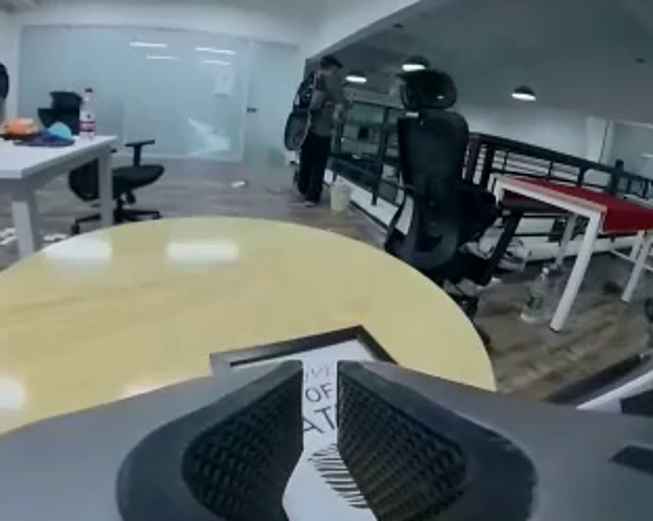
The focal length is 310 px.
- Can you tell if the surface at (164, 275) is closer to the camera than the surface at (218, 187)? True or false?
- True.
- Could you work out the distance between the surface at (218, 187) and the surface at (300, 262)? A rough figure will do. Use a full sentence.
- The actual distance between the surface at (218, 187) and the surface at (300, 262) is close to 143 in.
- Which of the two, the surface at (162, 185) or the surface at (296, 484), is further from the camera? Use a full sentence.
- Ranking the surface at (162, 185) and the surface at (296, 484) by depth, the farther comes out as the surface at (162, 185).
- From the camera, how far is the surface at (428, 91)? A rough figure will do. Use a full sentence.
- From the lens, the surface at (428, 91) is about 41 in away.
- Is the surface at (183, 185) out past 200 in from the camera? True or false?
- False.
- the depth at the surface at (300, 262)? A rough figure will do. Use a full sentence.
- The distance from the camera to the surface at (300, 262) is 19 in.
